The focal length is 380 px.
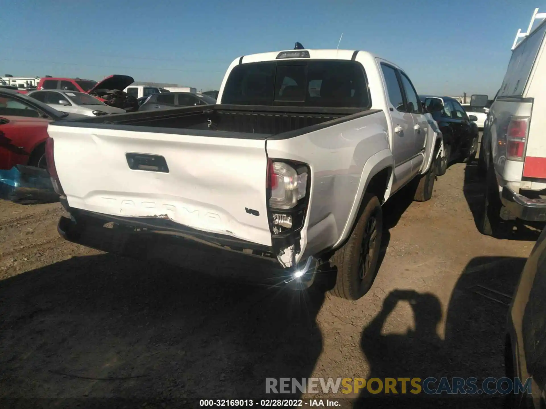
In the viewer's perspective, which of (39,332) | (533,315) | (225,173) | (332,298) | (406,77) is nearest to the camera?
(533,315)

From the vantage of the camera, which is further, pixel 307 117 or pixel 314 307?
pixel 307 117

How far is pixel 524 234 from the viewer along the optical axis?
4.71 meters

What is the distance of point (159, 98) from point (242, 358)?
1316cm

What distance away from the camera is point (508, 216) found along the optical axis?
3.81 m

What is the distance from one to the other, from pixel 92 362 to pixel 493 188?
427cm

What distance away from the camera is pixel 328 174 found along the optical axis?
2301 mm

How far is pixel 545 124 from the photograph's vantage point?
130 inches

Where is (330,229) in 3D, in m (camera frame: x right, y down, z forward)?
(0.37, 0.16, 2.44)

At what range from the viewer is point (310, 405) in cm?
220

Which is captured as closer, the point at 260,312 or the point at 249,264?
the point at 249,264

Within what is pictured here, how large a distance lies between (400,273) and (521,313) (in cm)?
197

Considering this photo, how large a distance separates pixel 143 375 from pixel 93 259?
6.36 ft

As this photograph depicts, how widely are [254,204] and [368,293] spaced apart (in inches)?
71.9

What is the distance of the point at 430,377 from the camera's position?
2400 millimetres

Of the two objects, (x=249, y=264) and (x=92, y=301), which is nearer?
(x=249, y=264)

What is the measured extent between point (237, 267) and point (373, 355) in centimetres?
115

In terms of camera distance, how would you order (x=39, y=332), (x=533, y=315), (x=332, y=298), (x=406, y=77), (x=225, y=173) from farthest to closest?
(x=406, y=77) → (x=332, y=298) → (x=39, y=332) → (x=225, y=173) → (x=533, y=315)

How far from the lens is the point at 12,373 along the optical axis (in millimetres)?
2359

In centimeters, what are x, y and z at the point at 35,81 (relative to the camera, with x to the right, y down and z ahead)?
(-1550, -803, 2462)

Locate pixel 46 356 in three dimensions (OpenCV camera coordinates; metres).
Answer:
(-1.50, 1.01, 2.51)

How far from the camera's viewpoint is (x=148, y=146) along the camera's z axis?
7.58 feet

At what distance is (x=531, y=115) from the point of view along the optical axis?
132 inches
